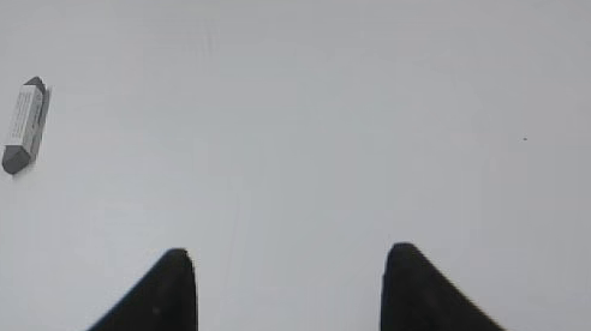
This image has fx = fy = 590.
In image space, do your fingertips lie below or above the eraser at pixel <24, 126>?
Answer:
In the photo, the fingertips are below the eraser at pixel <24, 126>.
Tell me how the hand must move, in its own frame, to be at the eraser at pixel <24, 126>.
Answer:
In the end effector's frame, the offset from the fingertips to the eraser at pixel <24, 126> is 158mm to the left, 52mm down and 243mm forward.
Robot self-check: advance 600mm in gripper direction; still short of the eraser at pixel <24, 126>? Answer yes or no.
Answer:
No
